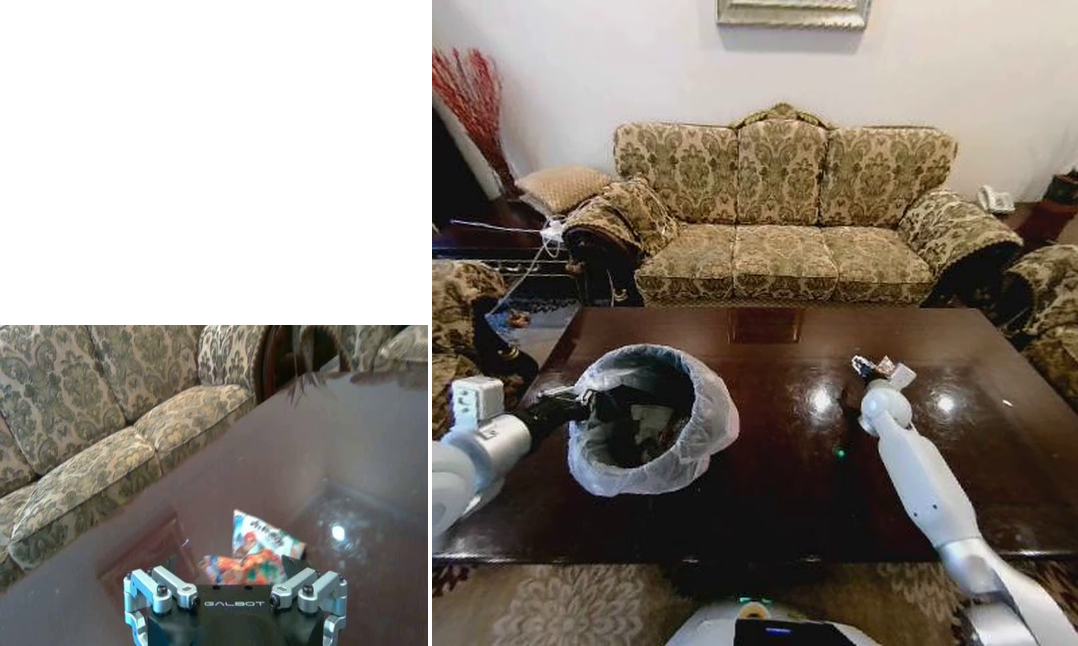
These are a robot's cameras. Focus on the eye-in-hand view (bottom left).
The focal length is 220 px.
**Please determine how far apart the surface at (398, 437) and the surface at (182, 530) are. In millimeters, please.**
Approximately 371 millimeters.

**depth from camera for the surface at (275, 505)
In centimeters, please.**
Approximately 34.0 centimeters.

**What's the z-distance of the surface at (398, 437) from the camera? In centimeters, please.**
Approximately 34.7 centimeters.

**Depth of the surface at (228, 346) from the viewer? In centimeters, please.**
Approximately 116.9 centimeters.

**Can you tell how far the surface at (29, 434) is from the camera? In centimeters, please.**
Approximately 113.0 centimeters.

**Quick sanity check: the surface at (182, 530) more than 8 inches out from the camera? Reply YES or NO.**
YES.

